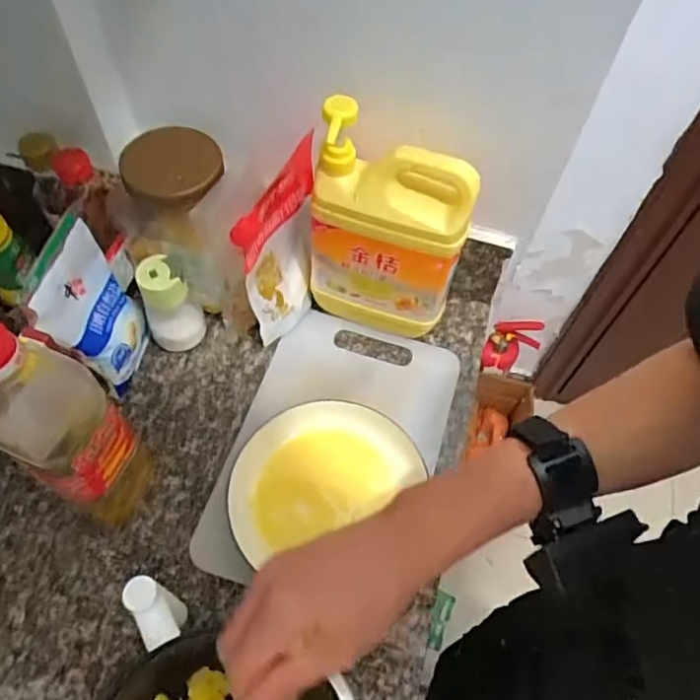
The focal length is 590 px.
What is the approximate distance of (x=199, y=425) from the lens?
603mm

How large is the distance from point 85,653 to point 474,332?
49.7 centimetres

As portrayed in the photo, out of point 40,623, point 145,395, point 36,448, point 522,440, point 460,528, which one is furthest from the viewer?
point 145,395

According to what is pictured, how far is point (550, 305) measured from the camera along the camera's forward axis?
3.990ft

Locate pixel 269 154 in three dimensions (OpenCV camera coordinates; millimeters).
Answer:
(-80, -196, 589)

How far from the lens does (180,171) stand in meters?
0.547

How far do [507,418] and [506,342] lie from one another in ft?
0.631

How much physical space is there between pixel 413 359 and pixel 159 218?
0.302 meters

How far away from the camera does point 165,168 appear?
54.3 cm

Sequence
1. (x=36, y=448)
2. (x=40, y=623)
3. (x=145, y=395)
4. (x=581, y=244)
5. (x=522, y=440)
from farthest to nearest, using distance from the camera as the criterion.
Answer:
(x=581, y=244)
(x=145, y=395)
(x=40, y=623)
(x=36, y=448)
(x=522, y=440)

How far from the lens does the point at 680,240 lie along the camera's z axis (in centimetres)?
105.7

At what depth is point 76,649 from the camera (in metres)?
0.498

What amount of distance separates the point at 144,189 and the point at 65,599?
0.373m

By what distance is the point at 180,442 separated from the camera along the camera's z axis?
59.3 centimetres

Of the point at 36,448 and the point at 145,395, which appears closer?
the point at 36,448

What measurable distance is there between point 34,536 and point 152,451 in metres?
0.125

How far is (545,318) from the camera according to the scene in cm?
121.7

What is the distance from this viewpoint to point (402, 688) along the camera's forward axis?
49.6 cm

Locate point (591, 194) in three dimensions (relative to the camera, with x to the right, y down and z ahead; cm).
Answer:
(40.5, -26.1, 98.9)

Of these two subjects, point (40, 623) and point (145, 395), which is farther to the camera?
point (145, 395)

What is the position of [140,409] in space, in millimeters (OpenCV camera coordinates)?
(-217, 62, 610)

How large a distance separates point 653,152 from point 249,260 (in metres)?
0.728
